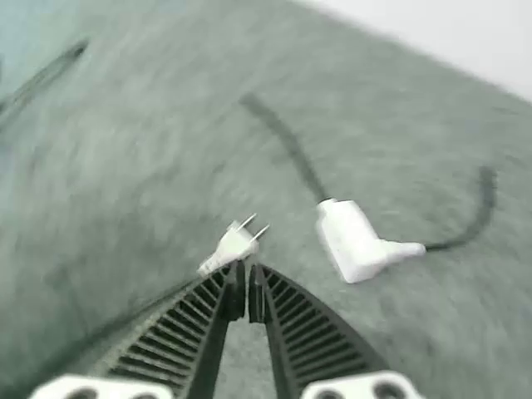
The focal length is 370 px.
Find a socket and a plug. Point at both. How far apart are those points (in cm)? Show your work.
Socket: pixel (353, 241), depth ≈ 23.0 cm
Plug: pixel (235, 243), depth ≈ 24.6 cm
Difference across the image ≈ 7.4 cm
Depth difference = 24.6 - 23.0 = 1.6 cm
Straight-line distance = sqrt(difference across the image^2 + depth difference^2) = sqrt(7.4^2 + 1.6^2) = 7.6 cm
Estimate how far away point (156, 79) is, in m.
0.322
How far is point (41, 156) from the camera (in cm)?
26.4
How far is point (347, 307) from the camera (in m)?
0.235
